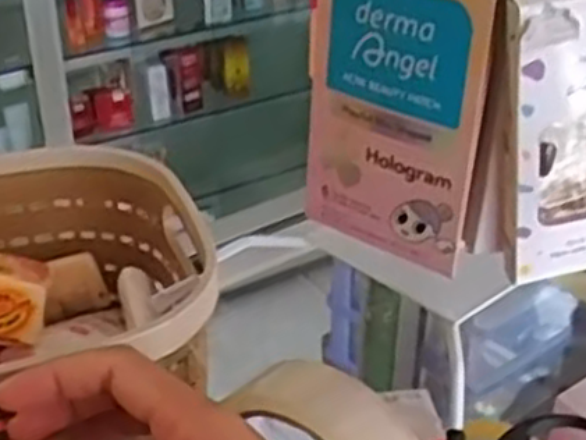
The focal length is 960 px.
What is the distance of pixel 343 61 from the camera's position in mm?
390

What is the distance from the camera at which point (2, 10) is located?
237.5cm

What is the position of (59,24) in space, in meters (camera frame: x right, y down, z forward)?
(-0.428, -0.356, 1.794)

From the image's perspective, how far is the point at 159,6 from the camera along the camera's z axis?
197.3 centimetres

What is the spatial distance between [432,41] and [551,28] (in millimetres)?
45

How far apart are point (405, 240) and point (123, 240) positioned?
149mm

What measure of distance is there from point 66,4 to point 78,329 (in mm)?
1506

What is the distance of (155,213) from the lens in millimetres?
451

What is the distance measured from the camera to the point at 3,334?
386 millimetres

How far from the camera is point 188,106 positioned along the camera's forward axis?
6.639 feet

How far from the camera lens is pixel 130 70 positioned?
205.3cm

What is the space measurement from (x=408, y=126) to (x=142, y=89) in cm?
167.7

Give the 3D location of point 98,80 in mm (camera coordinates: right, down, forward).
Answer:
(-390, -278, 1954)

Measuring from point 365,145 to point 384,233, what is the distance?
0.125 feet

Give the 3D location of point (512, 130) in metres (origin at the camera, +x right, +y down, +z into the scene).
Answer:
(0.082, -0.033, 0.362)

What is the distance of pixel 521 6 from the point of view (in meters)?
0.335

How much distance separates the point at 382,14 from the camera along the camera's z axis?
371mm
